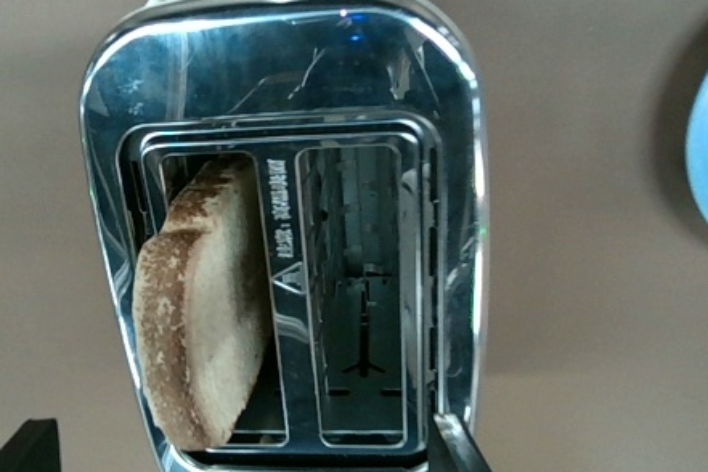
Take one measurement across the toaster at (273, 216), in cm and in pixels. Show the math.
Actual size ≈ 15.0 cm
Endpoints: (95, 216), (485, 216)
Size in the image = 485 - 95 = 390 px
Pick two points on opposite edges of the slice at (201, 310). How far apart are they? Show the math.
Actual size ≈ 10.2 cm
Endpoints: (189, 185), (215, 447)
Size in the image = √((215 - 189)² + (447 - 185)²) = 263 px
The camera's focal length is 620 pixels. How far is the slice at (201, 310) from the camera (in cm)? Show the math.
Distance = focal length · actual size / size in the image = 620 · 10.2 / 263 = 24.0 cm
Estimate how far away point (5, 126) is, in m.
0.43
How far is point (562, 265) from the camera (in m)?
0.43
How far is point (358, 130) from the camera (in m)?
0.22
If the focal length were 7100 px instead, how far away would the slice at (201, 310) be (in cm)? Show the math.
Distance = focal length · actual size / size in the image = 7100 · 10.2 / 263 = 275.4 cm
